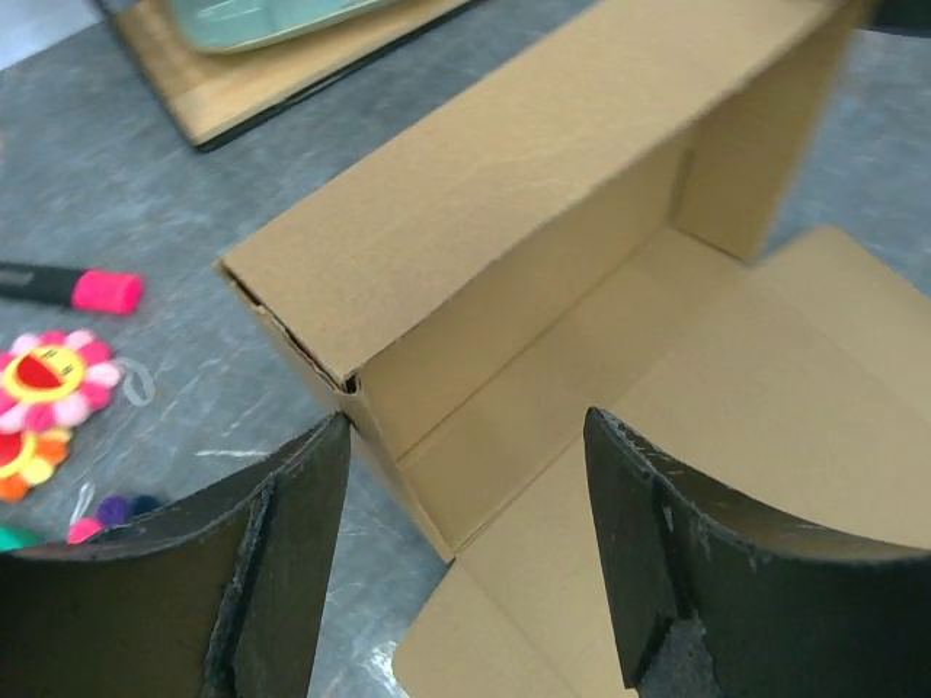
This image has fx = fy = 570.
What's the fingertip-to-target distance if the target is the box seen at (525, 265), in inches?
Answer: About 5.9 inches.
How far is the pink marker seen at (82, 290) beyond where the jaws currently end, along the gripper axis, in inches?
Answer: About 6.9 inches.
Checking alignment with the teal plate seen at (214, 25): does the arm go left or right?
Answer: Left.
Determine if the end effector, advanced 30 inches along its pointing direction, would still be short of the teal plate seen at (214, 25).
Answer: No.
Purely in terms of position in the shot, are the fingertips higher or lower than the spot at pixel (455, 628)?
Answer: Higher.
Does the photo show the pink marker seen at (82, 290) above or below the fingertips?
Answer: Above.
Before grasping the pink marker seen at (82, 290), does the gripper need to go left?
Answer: Yes.
